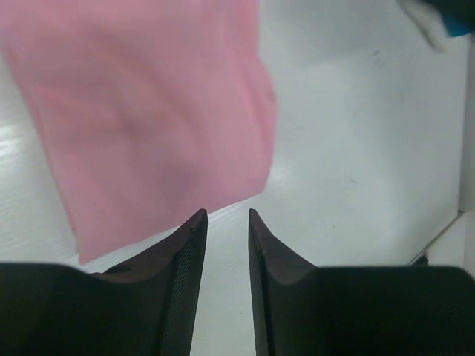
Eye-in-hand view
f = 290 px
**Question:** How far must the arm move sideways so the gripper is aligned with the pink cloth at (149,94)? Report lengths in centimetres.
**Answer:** 6.7 centimeters left

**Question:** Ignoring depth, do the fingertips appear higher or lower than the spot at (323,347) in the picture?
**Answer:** higher

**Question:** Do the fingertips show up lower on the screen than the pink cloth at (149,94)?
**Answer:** yes

